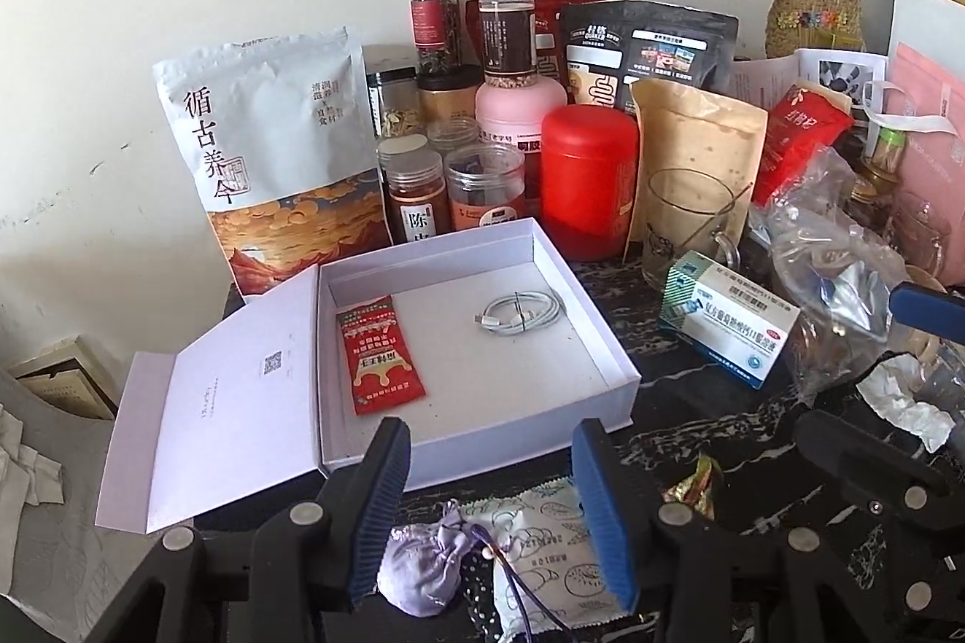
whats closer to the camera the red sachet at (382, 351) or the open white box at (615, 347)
open white box

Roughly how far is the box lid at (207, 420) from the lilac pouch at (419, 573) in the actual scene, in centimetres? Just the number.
23.7

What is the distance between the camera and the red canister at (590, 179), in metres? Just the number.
0.418

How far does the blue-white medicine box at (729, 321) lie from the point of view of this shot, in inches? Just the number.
13.4

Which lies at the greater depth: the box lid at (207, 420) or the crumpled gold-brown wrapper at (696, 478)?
box lid

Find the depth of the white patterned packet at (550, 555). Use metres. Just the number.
0.224

